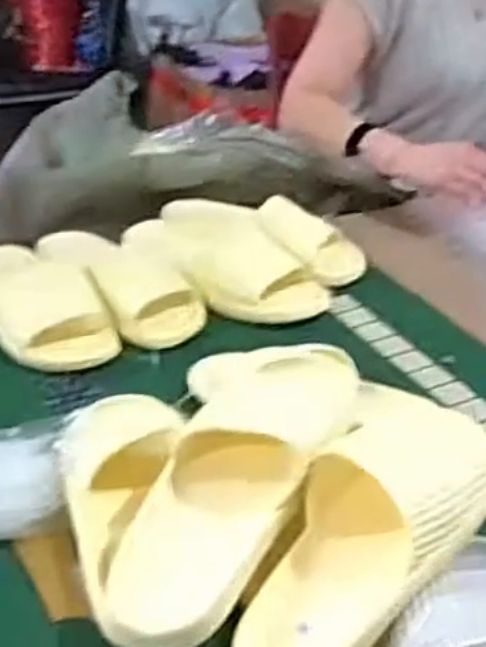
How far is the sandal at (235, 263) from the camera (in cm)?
102.9
